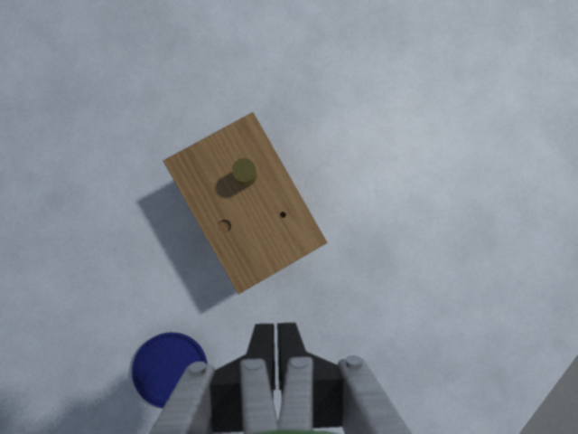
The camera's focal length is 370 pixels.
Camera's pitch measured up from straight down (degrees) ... 4
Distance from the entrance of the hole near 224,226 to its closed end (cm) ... 0.4
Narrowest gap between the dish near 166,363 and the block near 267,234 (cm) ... 6.4
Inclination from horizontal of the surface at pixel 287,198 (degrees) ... 0
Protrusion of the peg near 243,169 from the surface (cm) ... 2.5
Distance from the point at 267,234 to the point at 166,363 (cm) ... 15.7
